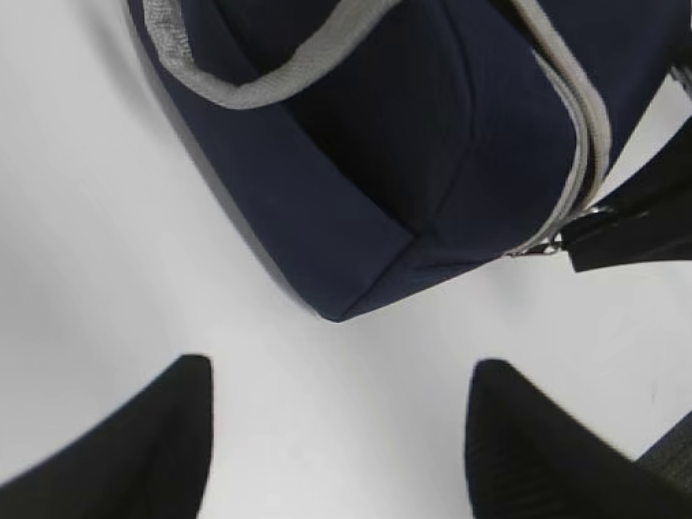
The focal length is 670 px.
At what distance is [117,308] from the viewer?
0.36 metres

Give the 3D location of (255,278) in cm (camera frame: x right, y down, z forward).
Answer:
(-5.2, 1.1, 38.5)

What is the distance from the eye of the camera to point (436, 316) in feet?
1.35

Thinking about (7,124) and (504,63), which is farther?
(7,124)

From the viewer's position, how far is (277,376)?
1.281 ft

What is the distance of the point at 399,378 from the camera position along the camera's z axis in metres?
0.40

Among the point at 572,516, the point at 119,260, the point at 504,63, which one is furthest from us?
the point at 119,260

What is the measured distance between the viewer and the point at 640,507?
2.96 inches

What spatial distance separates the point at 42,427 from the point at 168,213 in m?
0.13

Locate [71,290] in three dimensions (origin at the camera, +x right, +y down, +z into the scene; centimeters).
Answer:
(-14.4, 1.6, 35.2)

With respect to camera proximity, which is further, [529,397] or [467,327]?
[467,327]

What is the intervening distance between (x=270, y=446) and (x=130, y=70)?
0.748 feet

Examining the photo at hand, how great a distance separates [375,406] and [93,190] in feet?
0.66

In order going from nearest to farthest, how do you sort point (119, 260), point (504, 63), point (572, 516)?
point (572, 516), point (504, 63), point (119, 260)

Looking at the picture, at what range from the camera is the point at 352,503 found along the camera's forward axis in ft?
1.26

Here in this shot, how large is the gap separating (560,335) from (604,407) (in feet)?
0.17

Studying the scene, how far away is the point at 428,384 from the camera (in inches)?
15.96

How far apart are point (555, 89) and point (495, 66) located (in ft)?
0.07

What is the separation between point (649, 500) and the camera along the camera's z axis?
76mm

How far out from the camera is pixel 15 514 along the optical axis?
0.233 ft

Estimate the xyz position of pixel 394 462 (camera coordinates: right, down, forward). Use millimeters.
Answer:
(28, 119, 393)

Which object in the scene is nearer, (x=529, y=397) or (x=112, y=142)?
(x=529, y=397)

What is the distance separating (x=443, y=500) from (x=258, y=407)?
0.12m
